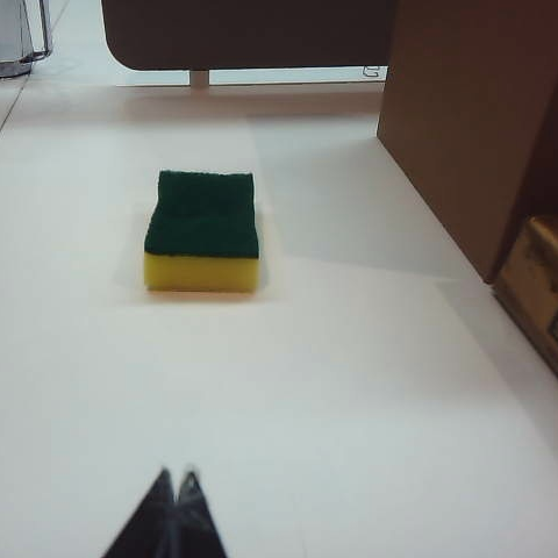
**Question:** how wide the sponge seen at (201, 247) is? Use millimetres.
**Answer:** 68 millimeters.

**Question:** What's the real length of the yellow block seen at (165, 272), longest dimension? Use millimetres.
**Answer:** 69 millimeters.

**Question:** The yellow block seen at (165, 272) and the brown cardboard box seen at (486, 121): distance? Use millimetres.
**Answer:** 218 millimeters.

